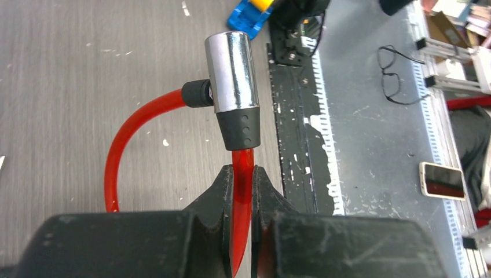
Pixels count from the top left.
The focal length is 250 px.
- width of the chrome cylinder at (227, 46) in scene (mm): 22
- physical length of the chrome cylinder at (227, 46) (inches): 1.5
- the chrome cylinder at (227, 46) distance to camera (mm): 122
